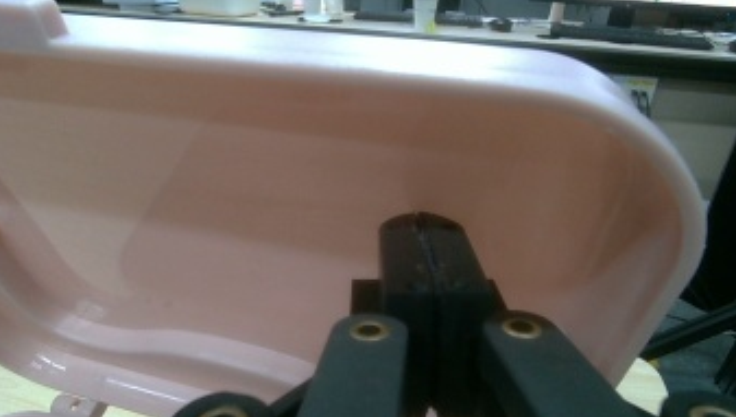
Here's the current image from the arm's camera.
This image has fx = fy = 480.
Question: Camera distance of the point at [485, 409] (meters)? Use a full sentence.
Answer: The camera is separated from the point at [485, 409] by 0.072 meters.

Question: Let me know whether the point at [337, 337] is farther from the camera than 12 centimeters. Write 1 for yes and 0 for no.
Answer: 0

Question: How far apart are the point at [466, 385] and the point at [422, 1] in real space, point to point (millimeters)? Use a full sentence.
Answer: Taking depth into account, the point at [466, 385] and the point at [422, 1] are 1451 millimeters apart.

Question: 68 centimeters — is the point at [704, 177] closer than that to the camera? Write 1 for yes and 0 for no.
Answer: 0

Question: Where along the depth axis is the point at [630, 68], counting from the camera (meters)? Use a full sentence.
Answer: The point at [630, 68] sits 0.905 meters from the camera.

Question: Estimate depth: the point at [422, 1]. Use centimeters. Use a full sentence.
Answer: The camera is separated from the point at [422, 1] by 137.9 centimeters.

